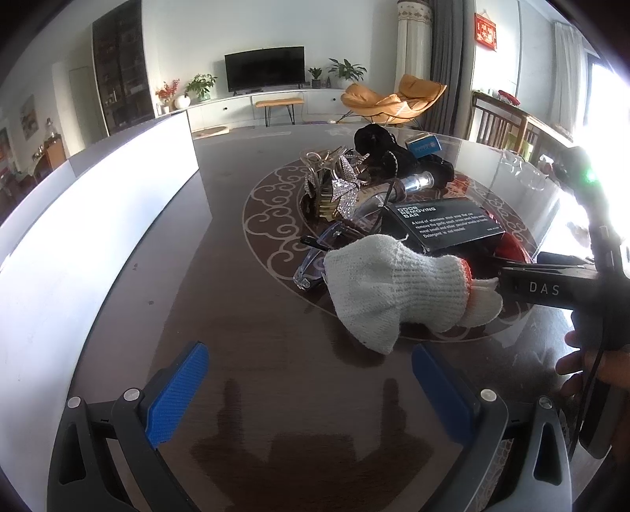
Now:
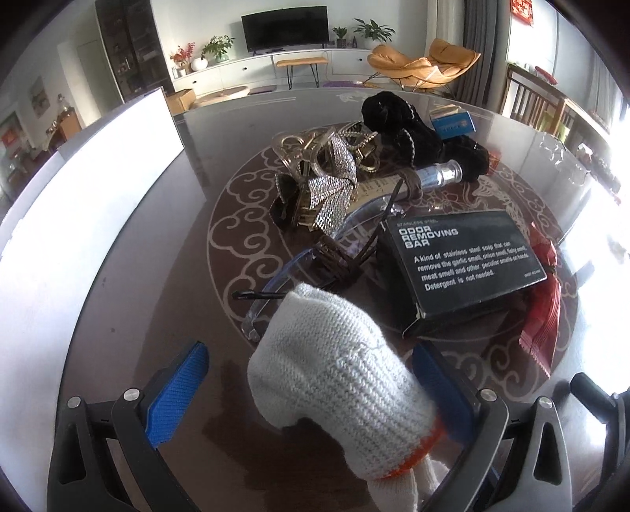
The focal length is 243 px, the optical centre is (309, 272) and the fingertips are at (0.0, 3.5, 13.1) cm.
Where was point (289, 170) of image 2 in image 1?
[314, 175]
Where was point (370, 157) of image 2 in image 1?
[363, 174]
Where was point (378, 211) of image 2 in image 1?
[377, 208]
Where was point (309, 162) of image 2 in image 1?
[329, 170]
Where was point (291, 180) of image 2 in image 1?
[312, 185]
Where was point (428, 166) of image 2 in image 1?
[409, 176]
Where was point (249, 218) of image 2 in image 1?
[277, 214]
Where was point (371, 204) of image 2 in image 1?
[372, 200]
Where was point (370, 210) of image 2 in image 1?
[371, 206]
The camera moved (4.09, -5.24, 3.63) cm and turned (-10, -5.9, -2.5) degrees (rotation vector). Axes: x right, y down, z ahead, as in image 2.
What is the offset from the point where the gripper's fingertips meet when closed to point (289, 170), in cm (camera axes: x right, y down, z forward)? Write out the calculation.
Match in image 1: (314, 175)
Lens distortion: small
Corrected for the turn = (314, 175) rotated by (10, 5.9, 2.5) degrees = (347, 121)
Shift in x = 347 − 289 = 58 px
Pixels from centre = 347 − 309 = 38 px
Depth = (focal length × move right − pixels from centre × move ahead) / shift = (243 × 4.09 − 38 × 3.63) / 58 = (993.87 − 137.94) / 58 = 855.93 / 58 = 14.8 cm
Right of the camera ≈ -1.3 cm
Down from the camera ≈ -6.6 cm
From the fingertips = (right, down, depth) − fingertips = (-1.3, -6.6, 14.8) − (0.0, 3.5, 13.1) = (-1.3, -10.1, 1.7) cm
Between the fingers? no
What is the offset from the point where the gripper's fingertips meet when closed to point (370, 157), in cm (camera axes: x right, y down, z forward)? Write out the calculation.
Match in image 1: (363, 174)
Lens distortion: large, but it mostly cancels out here
Corrected for the turn = (363, 174) rotated by (10, 5.9, 2.5) degrees = (402, 120)
Shift in y = 120 − 157 = -37 px
Pixels from centre = 120 − 272 = -152 px
Depth = (focal length × move down − pixels from centre × move ahead) / shift = (243 × (-5.24) − (-152) × 3.63) / (-37) = (-1273.32 − (-551.76)) / (-37) = -721.56 / (-37) = 19.5 cm
Right of the camera ≈ 5.5 cm
Down from the camera ≈ -10.3 cm
From the fingertips = (right, down, depth) − fingertips = (5.5, -10.3, 19.5) − (0.0, 3.5, 13.1) = (5.5, -13.8, 6.4) cm
Between the fingers? no
